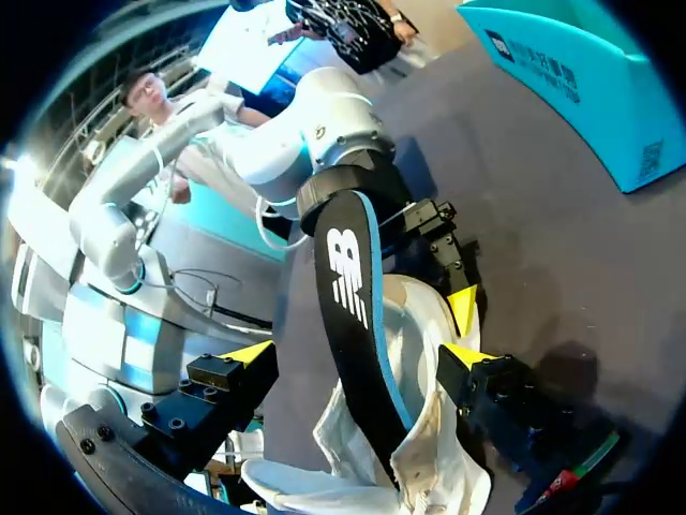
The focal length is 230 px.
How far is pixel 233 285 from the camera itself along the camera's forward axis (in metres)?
2.08

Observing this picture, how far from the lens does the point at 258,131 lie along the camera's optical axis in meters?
0.26

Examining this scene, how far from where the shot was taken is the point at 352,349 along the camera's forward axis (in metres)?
0.12

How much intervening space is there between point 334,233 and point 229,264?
7.820 feet

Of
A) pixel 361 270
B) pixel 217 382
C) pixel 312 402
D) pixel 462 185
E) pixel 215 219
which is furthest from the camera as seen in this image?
pixel 215 219

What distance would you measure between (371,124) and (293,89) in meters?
1.90

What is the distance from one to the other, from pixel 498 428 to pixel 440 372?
0.05 metres

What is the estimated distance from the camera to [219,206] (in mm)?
2025

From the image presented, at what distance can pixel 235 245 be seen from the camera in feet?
7.19

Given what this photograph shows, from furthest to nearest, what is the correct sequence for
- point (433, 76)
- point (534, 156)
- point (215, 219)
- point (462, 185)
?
point (215, 219) > point (433, 76) > point (462, 185) > point (534, 156)

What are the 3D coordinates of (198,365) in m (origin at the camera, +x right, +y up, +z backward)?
(-0.062, -0.039, -0.065)

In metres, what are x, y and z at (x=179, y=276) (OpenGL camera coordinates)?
(-1.755, -0.121, -1.707)

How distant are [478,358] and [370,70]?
48.19 inches

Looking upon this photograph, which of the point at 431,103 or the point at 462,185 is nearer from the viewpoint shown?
the point at 462,185

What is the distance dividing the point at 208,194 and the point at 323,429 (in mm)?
2497

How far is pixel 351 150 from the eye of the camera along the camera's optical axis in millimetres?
205

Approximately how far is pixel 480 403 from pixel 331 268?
10.9 cm

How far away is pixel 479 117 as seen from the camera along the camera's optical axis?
24.7cm

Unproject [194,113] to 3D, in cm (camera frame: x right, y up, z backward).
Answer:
(-40.0, 36.8, -34.7)

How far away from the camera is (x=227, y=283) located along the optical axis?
6.711 feet

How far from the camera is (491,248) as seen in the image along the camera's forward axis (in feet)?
0.63

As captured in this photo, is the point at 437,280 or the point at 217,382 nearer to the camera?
the point at 217,382
